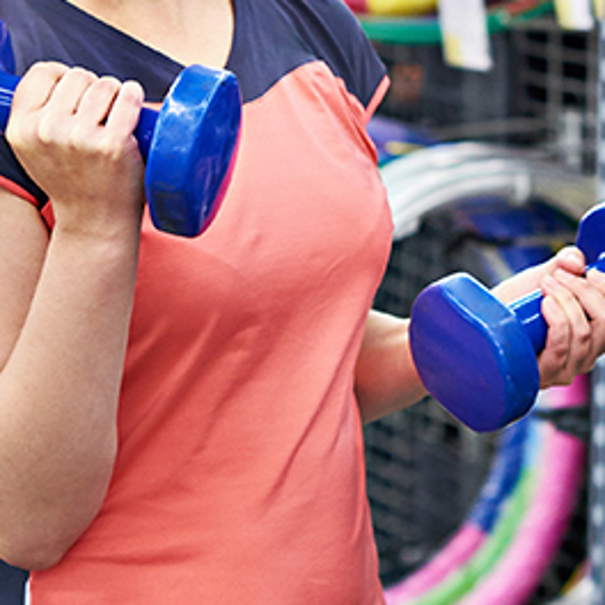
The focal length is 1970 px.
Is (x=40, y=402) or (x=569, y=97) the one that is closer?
(x=40, y=402)

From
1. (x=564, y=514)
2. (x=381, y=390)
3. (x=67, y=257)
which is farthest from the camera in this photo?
(x=564, y=514)

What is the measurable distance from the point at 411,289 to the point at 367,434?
33 cm

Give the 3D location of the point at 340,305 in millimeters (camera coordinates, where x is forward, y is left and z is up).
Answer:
(1492, -29, -2)

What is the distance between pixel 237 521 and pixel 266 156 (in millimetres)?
268

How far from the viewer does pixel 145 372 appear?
1416mm

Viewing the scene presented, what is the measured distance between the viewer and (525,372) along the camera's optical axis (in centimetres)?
143

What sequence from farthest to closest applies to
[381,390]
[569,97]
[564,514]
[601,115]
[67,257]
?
1. [569,97]
2. [564,514]
3. [601,115]
4. [381,390]
5. [67,257]

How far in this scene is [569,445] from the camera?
3.39m

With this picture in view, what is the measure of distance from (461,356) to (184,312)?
206 mm

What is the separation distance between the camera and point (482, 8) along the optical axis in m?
3.17

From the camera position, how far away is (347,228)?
1479 millimetres

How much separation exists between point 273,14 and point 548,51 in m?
2.43

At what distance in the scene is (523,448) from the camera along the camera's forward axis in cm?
343

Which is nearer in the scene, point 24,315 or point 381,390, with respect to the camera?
point 24,315

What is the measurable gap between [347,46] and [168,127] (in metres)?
0.49

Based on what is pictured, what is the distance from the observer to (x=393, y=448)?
13.4 ft

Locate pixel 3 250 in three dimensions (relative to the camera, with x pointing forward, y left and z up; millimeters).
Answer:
(1328, 203, 35)

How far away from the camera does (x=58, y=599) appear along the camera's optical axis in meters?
1.45

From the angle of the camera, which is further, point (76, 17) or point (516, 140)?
point (516, 140)

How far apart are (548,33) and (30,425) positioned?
2873 mm

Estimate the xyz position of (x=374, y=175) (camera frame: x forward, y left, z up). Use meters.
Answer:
(1.55, -0.06, 0.10)

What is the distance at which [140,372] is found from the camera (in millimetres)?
1415
